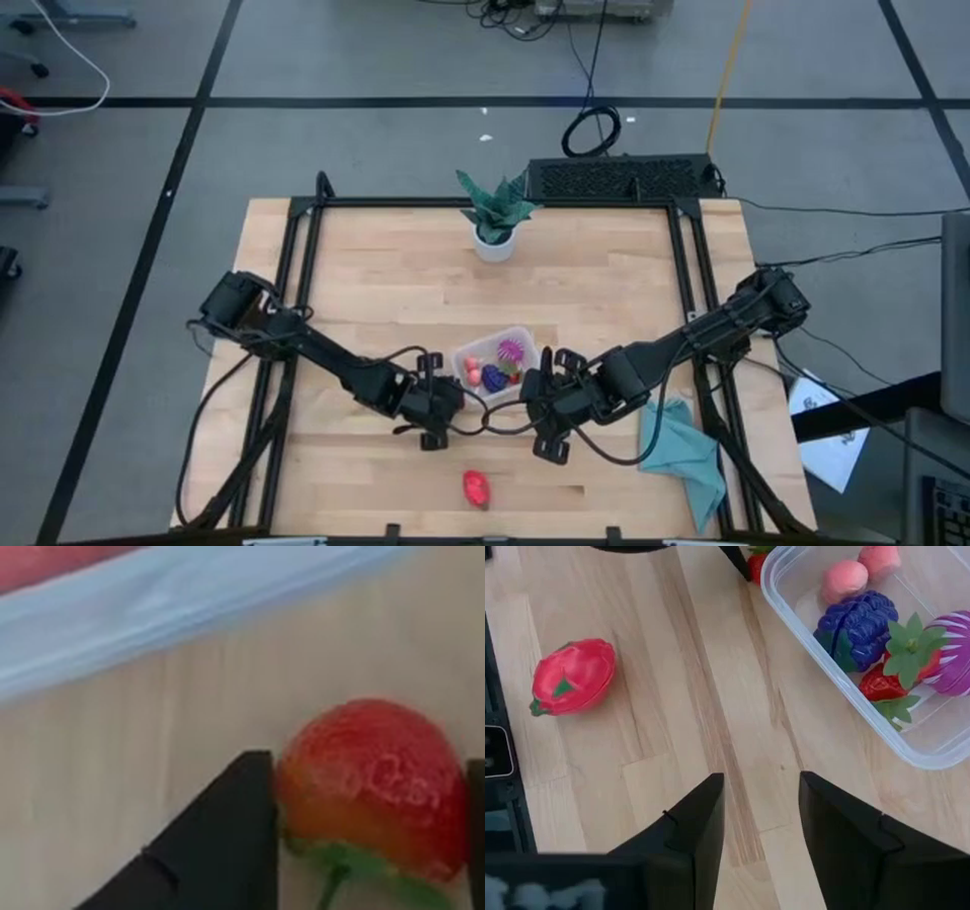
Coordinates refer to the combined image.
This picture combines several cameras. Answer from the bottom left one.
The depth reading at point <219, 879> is 73mm.
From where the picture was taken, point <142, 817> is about 119mm away.
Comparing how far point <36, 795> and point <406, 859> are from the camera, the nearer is point <406, 859>.
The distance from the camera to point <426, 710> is 113mm.
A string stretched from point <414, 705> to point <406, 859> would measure 25mm.
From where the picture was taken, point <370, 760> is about 97mm away.
